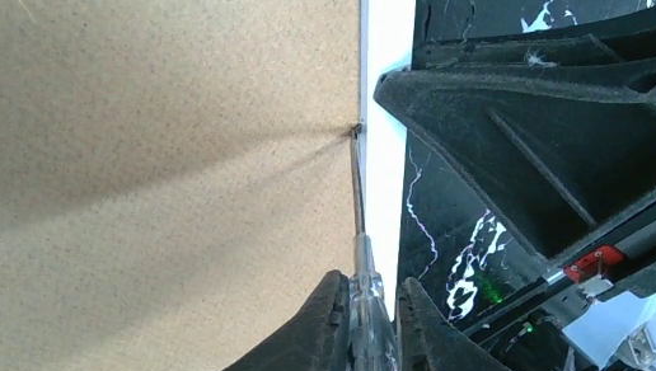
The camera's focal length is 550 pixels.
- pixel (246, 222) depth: 19.7 centimeters
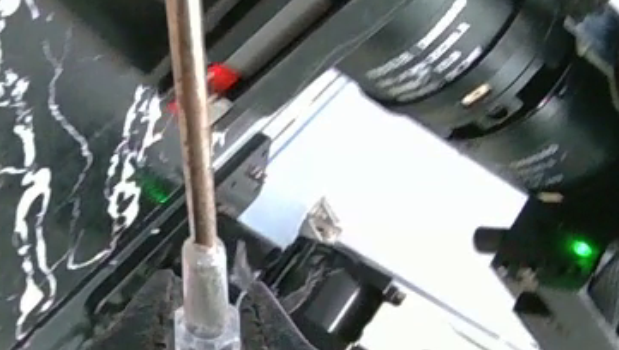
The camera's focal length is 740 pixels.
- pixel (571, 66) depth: 19.2 centimeters
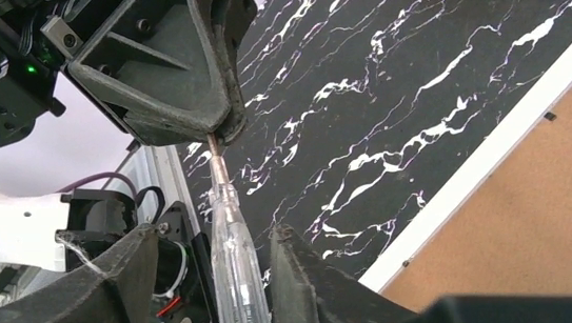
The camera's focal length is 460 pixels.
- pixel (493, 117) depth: 34.9 centimeters
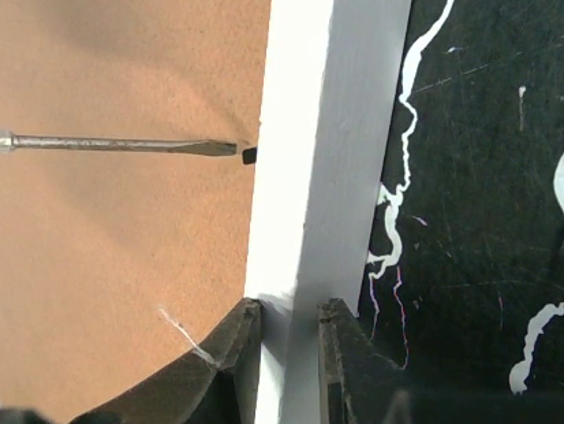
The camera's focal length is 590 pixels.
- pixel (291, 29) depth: 12.6 centimeters
